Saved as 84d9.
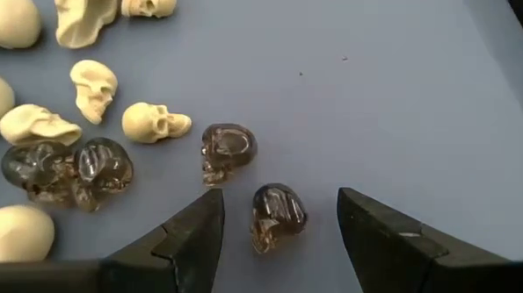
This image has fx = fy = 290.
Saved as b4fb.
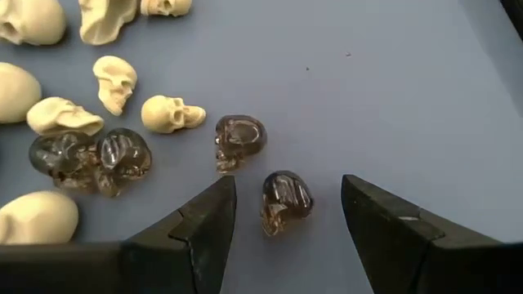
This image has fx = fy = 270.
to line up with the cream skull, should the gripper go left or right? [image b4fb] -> left
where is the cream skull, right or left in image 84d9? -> left
